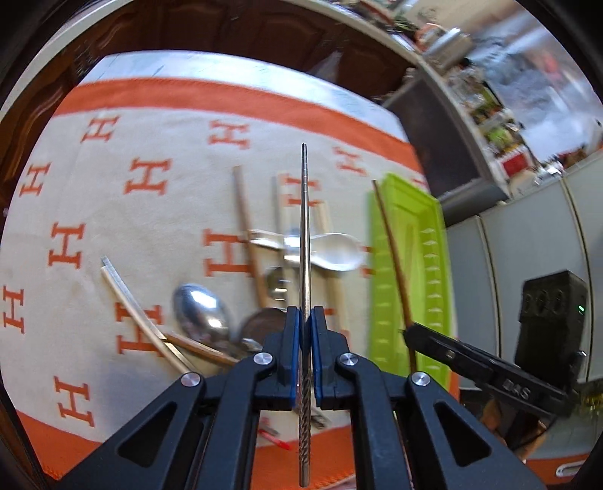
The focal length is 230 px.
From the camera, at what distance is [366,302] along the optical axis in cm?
25.9

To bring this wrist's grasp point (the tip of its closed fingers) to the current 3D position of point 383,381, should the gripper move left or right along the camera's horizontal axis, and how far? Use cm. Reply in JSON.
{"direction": "right", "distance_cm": 2.6}

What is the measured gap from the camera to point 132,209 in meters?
0.176

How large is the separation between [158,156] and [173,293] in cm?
14.8

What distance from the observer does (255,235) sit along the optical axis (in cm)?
21.9

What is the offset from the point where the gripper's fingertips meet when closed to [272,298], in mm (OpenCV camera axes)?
(-26, 7, 81)

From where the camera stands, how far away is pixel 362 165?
0.328 metres

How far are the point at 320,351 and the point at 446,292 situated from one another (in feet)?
0.914

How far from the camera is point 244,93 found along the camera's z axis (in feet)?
0.902

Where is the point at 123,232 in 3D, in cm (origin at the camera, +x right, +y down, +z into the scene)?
(-16.3, -2.0, 16.7)

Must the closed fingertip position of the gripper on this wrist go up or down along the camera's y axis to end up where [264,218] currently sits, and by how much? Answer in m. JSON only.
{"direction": "up", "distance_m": 0.071}

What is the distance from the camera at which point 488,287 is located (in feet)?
1.690

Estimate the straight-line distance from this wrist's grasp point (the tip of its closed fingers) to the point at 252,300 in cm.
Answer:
8.6

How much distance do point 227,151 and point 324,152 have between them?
13.5 centimetres

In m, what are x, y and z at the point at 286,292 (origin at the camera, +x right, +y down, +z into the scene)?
(-0.013, 0.037, 0.217)

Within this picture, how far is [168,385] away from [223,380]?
142 mm

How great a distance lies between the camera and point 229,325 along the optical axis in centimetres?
18.7

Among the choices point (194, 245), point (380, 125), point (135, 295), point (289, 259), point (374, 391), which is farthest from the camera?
point (380, 125)

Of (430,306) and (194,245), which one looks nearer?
(194,245)

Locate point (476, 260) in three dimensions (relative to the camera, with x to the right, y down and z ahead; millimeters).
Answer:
(541, 19, 559)

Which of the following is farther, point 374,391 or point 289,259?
point 289,259

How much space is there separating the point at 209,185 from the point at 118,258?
4.58 inches

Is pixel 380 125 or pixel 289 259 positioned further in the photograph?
pixel 380 125

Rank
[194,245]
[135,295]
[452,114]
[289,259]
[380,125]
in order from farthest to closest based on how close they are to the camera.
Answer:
[452,114] > [380,125] > [289,259] > [194,245] > [135,295]

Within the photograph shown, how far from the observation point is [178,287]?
17.9 centimetres

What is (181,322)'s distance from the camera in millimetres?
171

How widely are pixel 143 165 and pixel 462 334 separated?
855 millimetres
